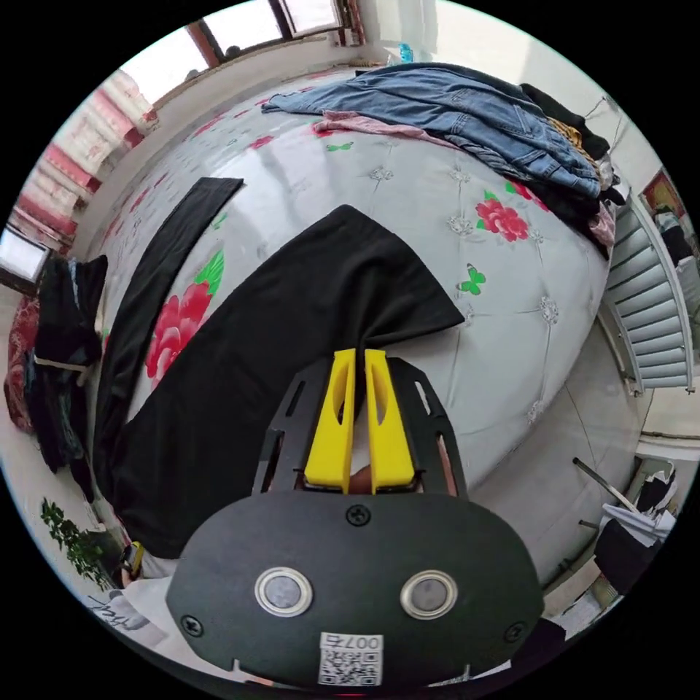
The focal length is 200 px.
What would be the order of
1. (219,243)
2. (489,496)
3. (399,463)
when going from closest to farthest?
1. (399,463)
2. (489,496)
3. (219,243)

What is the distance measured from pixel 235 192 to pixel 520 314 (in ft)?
1.528

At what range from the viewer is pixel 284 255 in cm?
21.1

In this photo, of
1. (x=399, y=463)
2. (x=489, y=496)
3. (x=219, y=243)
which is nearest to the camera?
(x=399, y=463)

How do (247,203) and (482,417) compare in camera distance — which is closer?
(482,417)

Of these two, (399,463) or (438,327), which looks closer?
(399,463)

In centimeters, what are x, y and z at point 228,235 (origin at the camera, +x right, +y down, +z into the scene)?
(-18.1, -17.9, 23.8)

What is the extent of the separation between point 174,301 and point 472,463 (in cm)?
43.6

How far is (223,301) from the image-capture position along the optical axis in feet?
0.718

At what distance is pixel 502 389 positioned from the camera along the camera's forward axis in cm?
16.1

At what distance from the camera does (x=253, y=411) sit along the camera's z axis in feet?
0.650

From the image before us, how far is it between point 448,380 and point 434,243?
146 mm

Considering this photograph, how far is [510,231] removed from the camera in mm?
184

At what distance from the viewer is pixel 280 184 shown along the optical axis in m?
0.241

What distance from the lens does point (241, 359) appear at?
0.205 metres

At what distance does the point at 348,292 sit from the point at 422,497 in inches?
7.03

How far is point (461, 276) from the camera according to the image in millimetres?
183

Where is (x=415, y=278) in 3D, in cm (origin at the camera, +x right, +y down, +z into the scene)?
(6.3, -7.7, 18.7)

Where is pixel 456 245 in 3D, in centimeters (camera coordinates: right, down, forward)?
(11.6, -12.3, 18.9)

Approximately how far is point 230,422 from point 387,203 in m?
0.316

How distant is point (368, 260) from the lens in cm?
19.1

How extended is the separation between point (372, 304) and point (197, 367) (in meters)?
0.221
